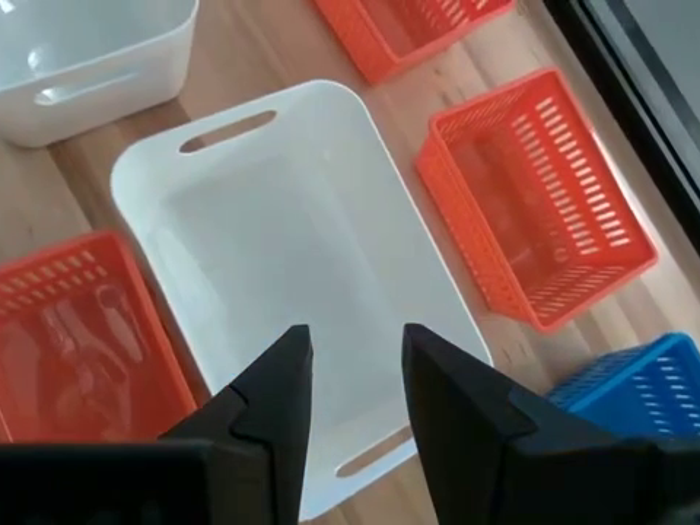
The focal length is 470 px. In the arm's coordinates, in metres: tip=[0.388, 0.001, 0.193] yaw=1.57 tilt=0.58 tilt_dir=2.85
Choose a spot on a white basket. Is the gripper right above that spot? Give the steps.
White basket: pixel (273, 219)
Going straight down, the gripper lands at: (274, 352)
Error right in the image ≈ -0.002 m
Error up in the image ≈ 0.089 m
Image right, in the arm's axes = (cos(yaw), sin(yaw)) = (cos(1.57), sin(1.57)) = (0.001, 1.000)
Image up, in the arm's axes = (-sin(yaw), cos(yaw)) = (-1.000, 0.001)
Move = error right × image right + error up × image up = -0.002 × (0.001, 1.000) + 0.089 × (-1.000, 0.001) = (-0.089, -0.002) m
New position = tip + move = (0.388, 0.001) + (-0.089, -0.002) = (0.299, -0.001) m
Length of the move = √((-0.089)² + (-0.002)²) = 0.089 m
Lined up (within 0.02 m)? 0.089 ≥ 0.02, so no
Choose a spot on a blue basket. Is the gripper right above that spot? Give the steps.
Blue basket: pixel (646, 393)
Going straight down, the gripper lands at: (274, 352)
Error right in the image ≈ 0.271 m
Error up in the image ≈ -0.029 m
Image right, in the arm's axes = (cos(yaw), sin(yaw)) = (cos(1.57), sin(1.57)) = (0.001, 1.000)
Image up, in the arm's axes = (-sin(yaw), cos(yaw)) = (-1.000, 0.001)
Move = error right × image right + error up × image up = 0.271 × (0.001, 1.000) + (-0.029) × (-1.000, 0.001) = (0.029, 0.271) m
New position = tip + move = (0.388, 0.001) + (0.029, 0.271) = (0.417, 0.272) m
Length of the move = √(0.029² + 0.271²) = 0.273 m
Lined up (within 0.02 m)? 0.273 ≥ 0.02, so no
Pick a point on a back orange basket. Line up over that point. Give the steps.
Back orange basket: pixel (416, 24)
Going straight down, the gripper lands at: (274, 352)
Error right in the image ≈ 0.106 m
Error up in the image ≈ 0.252 m
Image right, in the arm's axes = (cos(yaw), sin(yaw)) = (cos(1.57), sin(1.57)) = (0.001, 1.000)
Image up, in the arm's axes = (-sin(yaw), cos(yaw)) = (-1.000, 0.001)
Move = error right × image right + error up × image up = 0.106 × (0.001, 1.000) + 0.252 × (-1.000, 0.001) = (-0.252, 0.106) m
New position = tip + move = (0.388, 0.001) + (-0.252, 0.106) = (0.136, 0.107) m
Length of the move = √((-0.252)² + 0.106²) = 0.273 m
Already lined up (within 0.02 m)? 0.273 ≥ 0.02, so no
